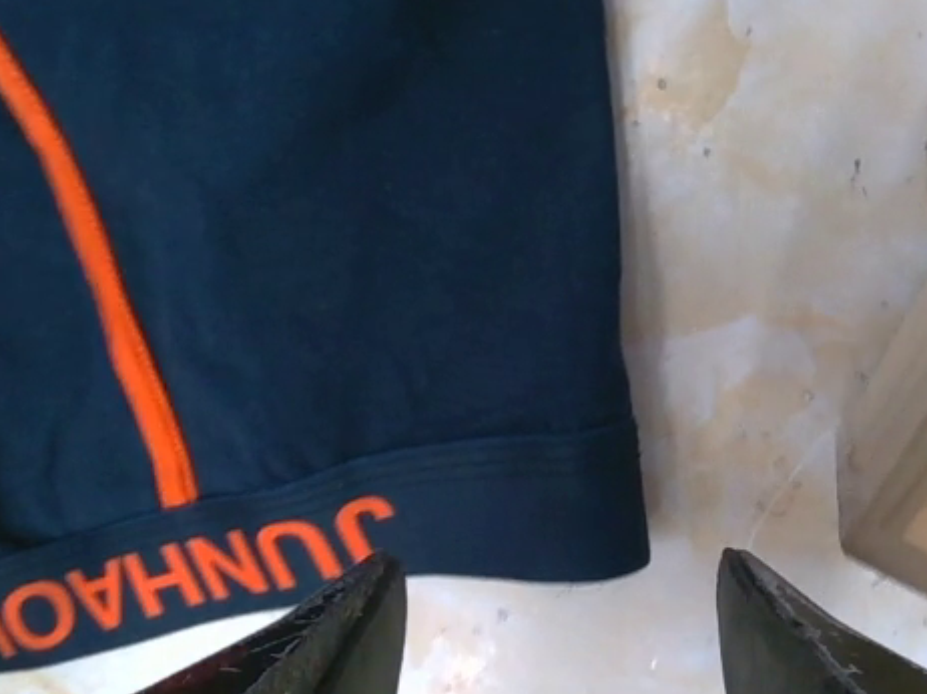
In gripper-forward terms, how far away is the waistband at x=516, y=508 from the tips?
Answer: Approx. 0.9 inches.
